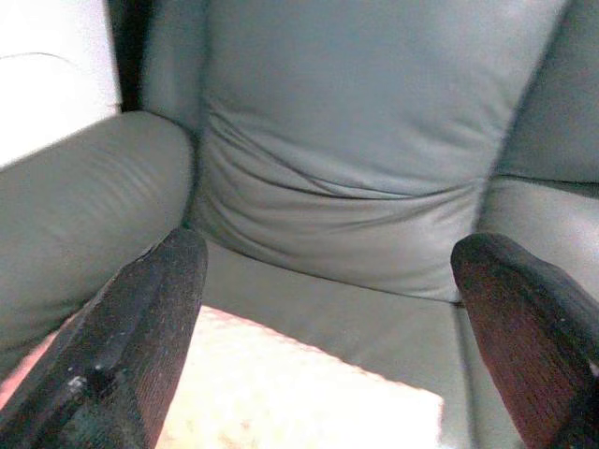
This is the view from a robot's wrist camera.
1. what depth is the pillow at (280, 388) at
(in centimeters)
34.8 cm.
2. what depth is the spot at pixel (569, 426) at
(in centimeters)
6.2 cm.
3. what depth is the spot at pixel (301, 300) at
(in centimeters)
58.2 cm.
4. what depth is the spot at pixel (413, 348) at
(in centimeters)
53.6 cm.
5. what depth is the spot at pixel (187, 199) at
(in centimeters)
71.2 cm.
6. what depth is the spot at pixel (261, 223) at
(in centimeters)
62.8 cm.
